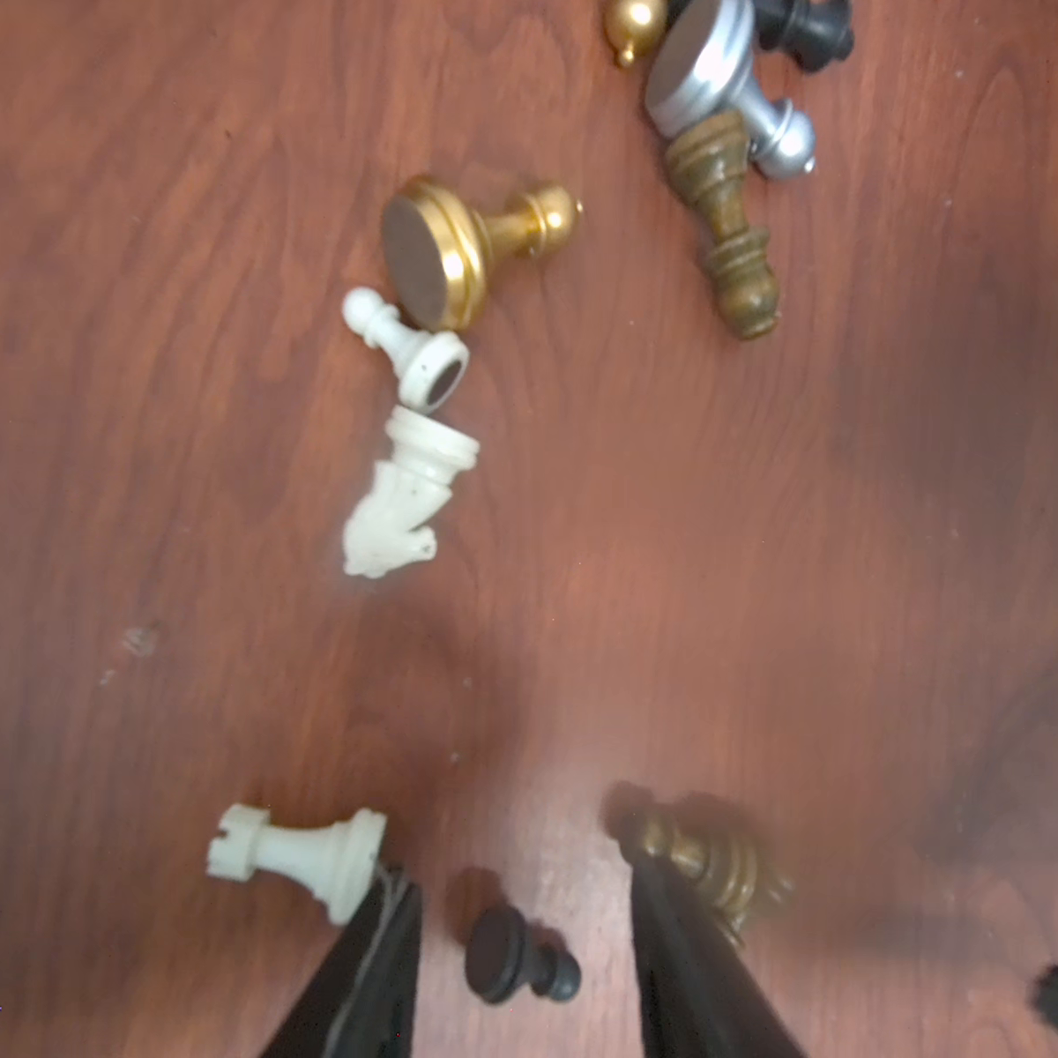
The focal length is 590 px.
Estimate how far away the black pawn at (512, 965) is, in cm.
11.9
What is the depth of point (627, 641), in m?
0.134
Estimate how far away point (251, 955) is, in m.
0.111
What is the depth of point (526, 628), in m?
0.128
